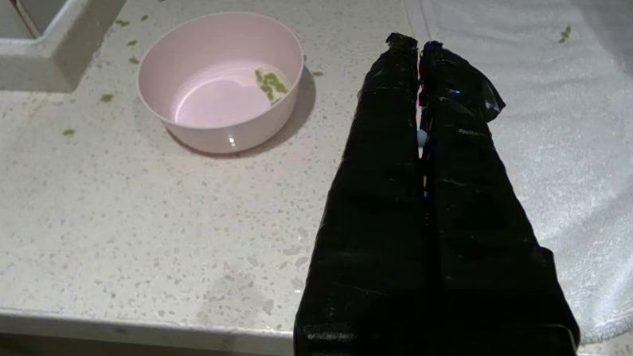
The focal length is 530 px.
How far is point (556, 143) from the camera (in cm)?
37.5
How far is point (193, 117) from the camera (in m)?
0.396
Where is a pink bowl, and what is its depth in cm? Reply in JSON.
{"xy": [220, 68], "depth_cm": 42.2}
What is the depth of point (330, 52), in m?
0.447
